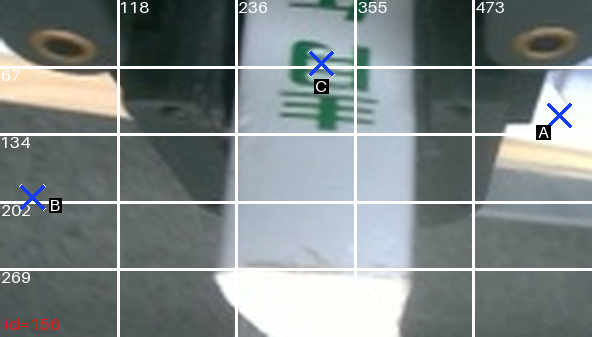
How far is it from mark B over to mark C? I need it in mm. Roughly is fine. 1176 millimeters.
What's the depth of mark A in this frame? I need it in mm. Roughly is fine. 366 millimeters.
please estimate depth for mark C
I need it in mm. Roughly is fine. 82 millimeters.
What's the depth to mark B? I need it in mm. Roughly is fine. 1190 millimeters.
